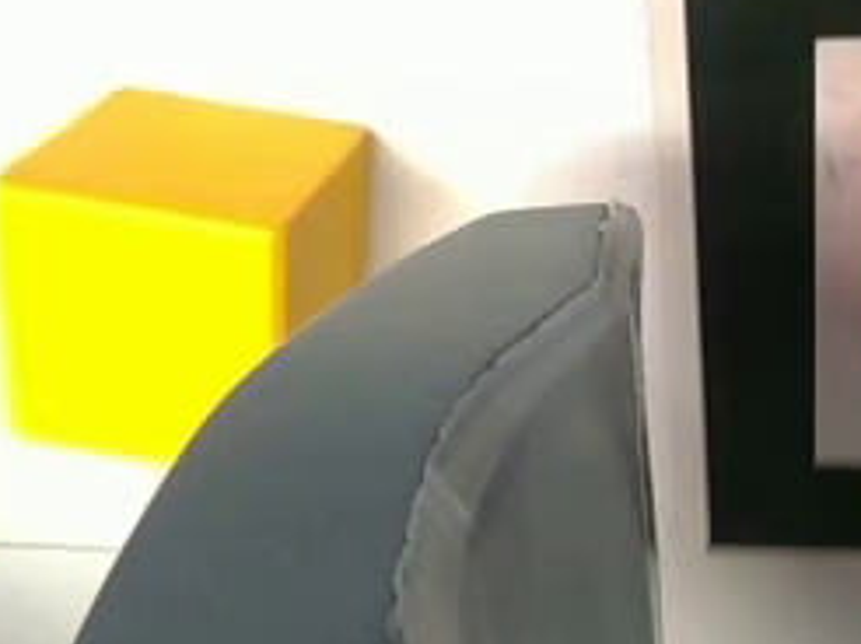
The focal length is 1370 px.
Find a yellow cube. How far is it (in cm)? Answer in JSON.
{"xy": [173, 236], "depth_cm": 17.4}
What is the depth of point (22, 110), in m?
0.215
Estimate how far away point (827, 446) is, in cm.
22.4
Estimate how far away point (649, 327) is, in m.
0.218
